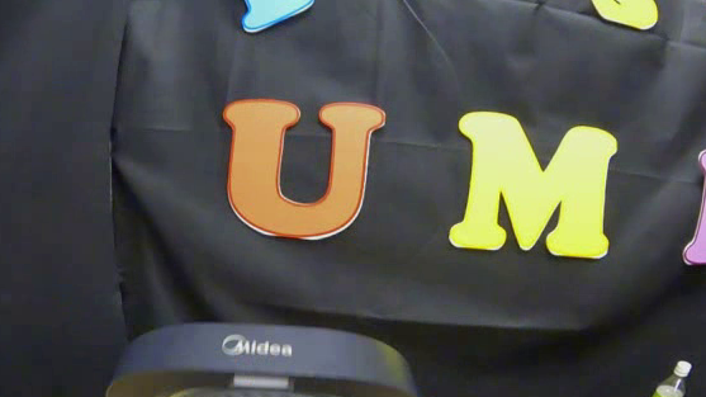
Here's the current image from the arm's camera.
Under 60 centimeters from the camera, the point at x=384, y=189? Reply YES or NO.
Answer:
NO.
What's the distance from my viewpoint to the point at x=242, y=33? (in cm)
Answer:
83.3 centimeters.
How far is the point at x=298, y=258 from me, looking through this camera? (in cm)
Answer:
80.2 centimeters.
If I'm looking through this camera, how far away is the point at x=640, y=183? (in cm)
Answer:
68.6 centimeters.
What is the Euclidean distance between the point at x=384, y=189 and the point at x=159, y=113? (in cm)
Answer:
52.6 centimeters.
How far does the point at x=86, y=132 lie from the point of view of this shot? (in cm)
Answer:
71.8 centimeters.
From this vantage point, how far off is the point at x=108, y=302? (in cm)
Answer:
76.2 centimeters.
